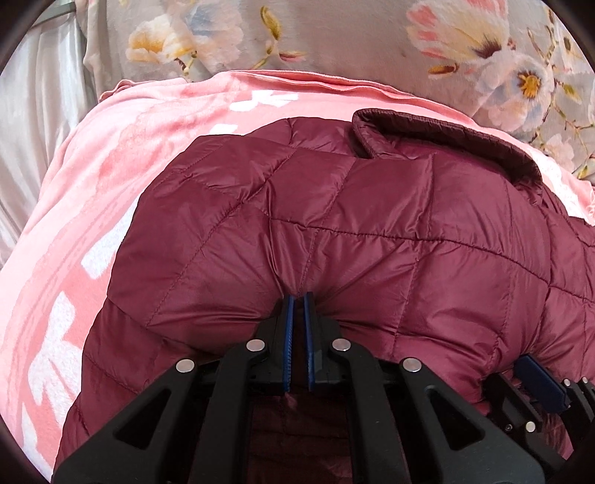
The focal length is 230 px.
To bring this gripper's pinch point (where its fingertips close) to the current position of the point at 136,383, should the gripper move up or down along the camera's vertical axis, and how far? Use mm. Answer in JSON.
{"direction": "down", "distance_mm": 40}

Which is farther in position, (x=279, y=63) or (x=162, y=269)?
(x=279, y=63)

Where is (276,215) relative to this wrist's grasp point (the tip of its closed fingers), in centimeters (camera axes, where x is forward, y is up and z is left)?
(0.1, 4.9, 1.2)

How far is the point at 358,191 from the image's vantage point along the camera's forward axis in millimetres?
130

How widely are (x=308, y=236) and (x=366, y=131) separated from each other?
0.464 feet

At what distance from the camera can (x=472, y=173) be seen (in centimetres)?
11.1

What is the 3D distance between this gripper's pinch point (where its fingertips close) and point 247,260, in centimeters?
3.9

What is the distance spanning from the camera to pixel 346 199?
129 millimetres

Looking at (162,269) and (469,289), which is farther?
(162,269)

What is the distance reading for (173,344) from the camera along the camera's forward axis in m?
0.09

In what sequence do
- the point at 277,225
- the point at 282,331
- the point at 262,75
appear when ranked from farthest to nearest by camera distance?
the point at 262,75 > the point at 277,225 > the point at 282,331

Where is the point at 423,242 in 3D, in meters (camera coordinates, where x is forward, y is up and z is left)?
(0.102, -0.001, -0.063)

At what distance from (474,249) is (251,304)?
11.7cm

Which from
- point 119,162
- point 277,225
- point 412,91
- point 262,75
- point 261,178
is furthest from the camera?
point 262,75

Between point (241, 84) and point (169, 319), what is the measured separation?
1.371 ft

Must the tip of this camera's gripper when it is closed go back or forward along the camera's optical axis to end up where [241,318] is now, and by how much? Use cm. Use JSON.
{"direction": "back", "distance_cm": 3.1}

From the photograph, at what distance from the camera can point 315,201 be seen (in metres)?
0.13

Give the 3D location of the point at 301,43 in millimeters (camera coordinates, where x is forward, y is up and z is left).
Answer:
(275, 327, -8)

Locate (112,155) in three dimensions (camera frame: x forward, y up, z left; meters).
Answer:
(0.227, 0.120, 0.260)

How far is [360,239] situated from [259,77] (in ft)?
1.26

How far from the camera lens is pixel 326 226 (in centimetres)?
12.1

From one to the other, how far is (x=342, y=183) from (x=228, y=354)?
0.12m

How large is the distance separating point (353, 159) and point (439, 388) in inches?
5.92

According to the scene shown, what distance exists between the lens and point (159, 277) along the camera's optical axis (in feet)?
0.34

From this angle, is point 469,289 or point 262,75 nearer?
point 469,289

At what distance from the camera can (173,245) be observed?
110 mm

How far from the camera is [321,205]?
5.11 inches
